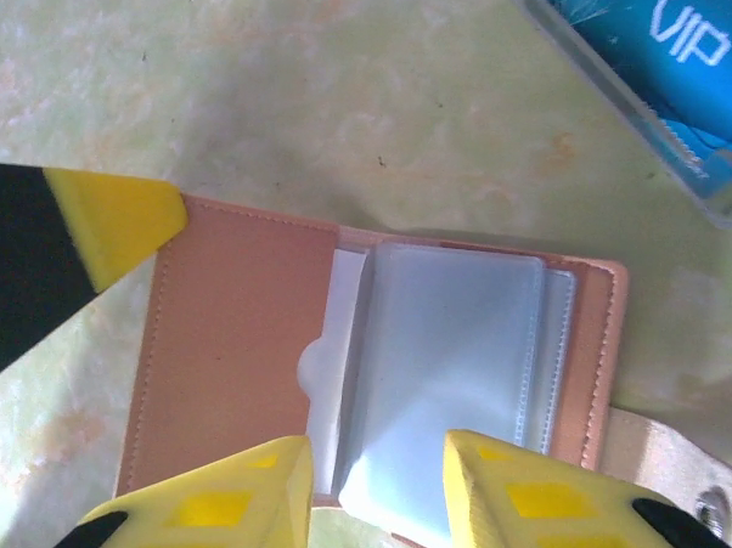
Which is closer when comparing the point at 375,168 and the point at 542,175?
the point at 542,175

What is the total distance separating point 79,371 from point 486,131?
0.27 meters

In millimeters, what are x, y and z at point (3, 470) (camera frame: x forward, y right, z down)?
(327, -251, 136)

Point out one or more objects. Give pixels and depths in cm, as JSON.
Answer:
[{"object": "snap strap", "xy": [669, 475], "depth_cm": 12.8}]

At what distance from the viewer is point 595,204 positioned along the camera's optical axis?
0.14m

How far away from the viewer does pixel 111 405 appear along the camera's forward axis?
266mm

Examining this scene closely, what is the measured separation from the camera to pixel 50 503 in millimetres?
292

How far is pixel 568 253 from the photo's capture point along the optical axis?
0.479 ft

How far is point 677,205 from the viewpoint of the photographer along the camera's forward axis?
0.432 feet

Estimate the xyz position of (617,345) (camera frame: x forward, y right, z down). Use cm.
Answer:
(13.7, 7.3, 2.1)

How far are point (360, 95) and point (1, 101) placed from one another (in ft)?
1.13

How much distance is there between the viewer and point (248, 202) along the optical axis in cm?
22.0

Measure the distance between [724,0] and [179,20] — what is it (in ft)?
0.83

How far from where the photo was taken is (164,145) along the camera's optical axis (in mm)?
257

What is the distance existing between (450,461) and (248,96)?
0.646ft

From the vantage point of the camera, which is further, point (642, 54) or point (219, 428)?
point (219, 428)

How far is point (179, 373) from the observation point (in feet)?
0.51

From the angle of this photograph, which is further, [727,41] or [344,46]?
[344,46]
